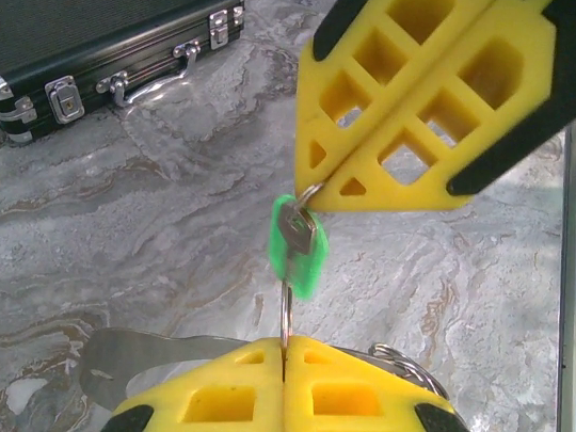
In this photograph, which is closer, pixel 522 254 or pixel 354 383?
pixel 354 383

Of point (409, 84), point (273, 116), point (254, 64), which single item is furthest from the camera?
point (254, 64)

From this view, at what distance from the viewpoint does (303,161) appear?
102 mm

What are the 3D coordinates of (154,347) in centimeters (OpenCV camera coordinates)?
(-8.6, 8.4, 26.6)

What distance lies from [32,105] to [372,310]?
1.060 ft

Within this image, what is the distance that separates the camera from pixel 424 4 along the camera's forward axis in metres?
0.09

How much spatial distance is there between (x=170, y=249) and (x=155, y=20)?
243mm

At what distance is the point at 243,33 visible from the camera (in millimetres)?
544

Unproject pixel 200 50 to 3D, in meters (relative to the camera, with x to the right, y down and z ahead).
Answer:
(-0.097, -0.181, 0.451)

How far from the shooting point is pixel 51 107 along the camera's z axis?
0.36m

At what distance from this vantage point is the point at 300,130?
10.0 centimetres

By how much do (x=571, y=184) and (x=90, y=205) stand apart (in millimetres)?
443

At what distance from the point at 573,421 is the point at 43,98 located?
456mm

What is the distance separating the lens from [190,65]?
458mm

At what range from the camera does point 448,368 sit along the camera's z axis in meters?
0.28

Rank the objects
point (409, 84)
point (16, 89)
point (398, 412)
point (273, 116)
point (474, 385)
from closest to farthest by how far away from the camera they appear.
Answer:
1. point (398, 412)
2. point (409, 84)
3. point (474, 385)
4. point (16, 89)
5. point (273, 116)

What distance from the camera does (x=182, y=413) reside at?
63 mm

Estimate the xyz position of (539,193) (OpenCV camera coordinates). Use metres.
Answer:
(0.235, -0.021, 0.395)

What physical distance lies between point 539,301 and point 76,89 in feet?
1.37

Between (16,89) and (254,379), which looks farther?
(16,89)

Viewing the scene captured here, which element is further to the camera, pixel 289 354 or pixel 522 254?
pixel 522 254

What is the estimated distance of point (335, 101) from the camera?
101 mm
